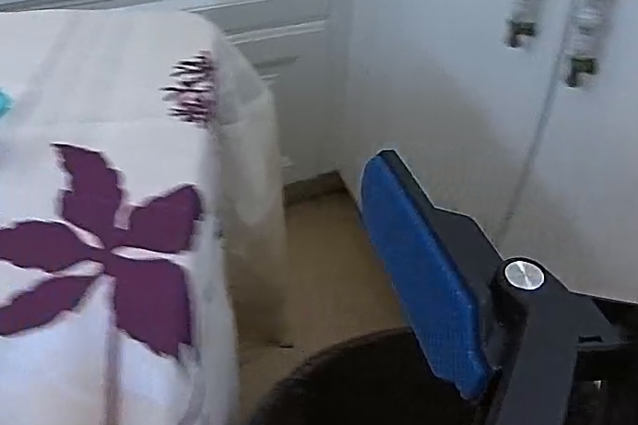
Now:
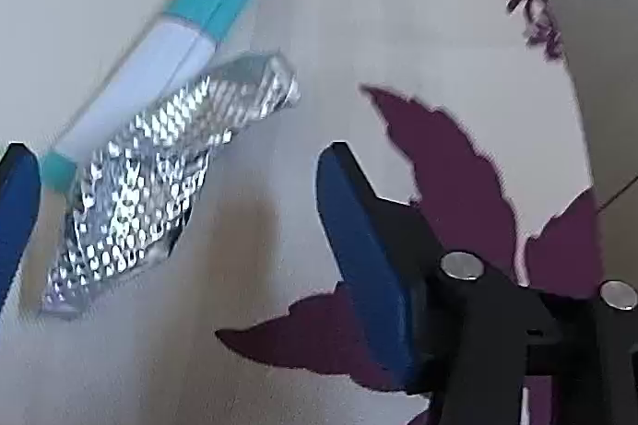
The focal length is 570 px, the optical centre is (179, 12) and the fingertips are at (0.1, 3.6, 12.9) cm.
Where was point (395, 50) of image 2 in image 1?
[80, 126]
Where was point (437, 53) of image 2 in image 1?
[104, 126]
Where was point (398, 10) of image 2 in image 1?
[92, 108]
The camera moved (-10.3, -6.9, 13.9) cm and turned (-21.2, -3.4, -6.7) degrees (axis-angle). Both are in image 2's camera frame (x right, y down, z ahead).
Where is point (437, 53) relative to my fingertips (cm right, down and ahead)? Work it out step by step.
In image 1: (104, 126)
Lens distortion: too large to triangulate
Estimated depth ≈ 16.5 cm
Right of the camera ≈ 8.0 cm
Down from the camera ≈ 1.3 cm
Offset = (right, down, depth) − fingertips = (8.0, 1.3, 16.5) − (0.1, 3.6, 12.9) = (7.9, -2.3, 3.6) cm
Between the fingers? no
